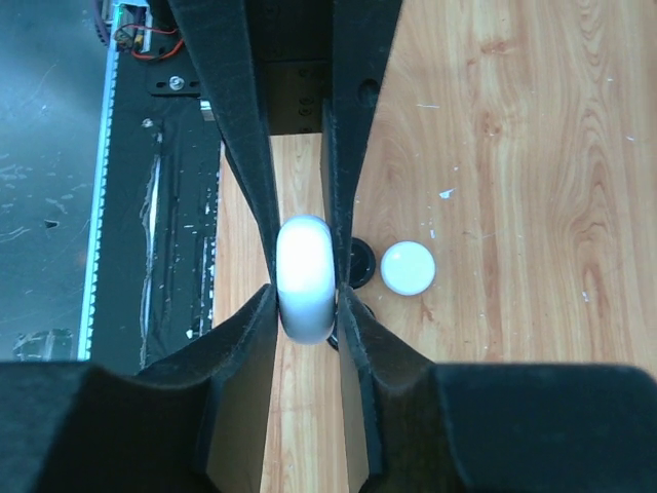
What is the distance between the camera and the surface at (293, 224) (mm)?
143mm from the camera.
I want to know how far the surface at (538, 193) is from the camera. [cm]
Estimated at 38.6cm.
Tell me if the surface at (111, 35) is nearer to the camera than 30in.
Yep.
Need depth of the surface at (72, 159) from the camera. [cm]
The surface at (72, 159) sits about 41.1cm away.
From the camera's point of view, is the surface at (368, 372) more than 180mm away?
Nope.
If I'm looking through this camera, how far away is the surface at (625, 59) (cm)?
Roughly 40.3cm from the viewpoint.
